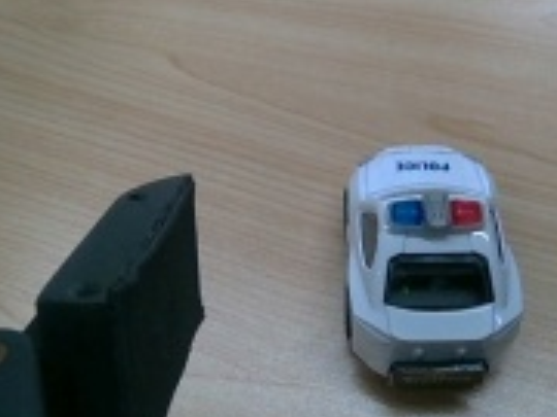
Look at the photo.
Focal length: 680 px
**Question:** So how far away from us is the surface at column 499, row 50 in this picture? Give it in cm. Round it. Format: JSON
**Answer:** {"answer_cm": 22}

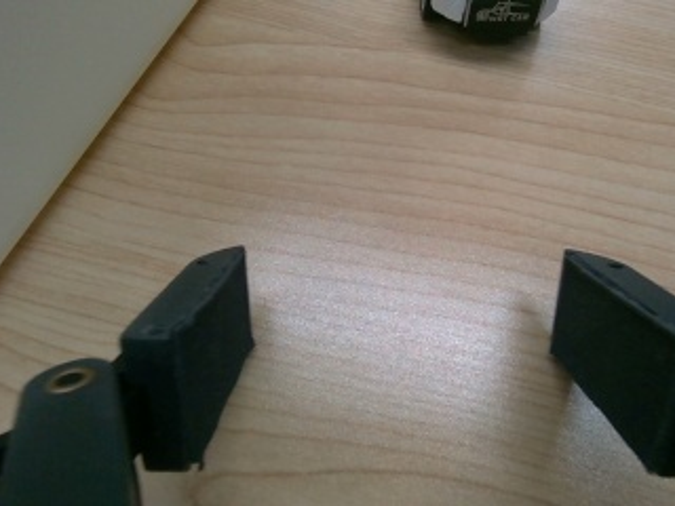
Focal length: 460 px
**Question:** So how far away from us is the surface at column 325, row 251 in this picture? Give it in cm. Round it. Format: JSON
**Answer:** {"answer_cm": 12}

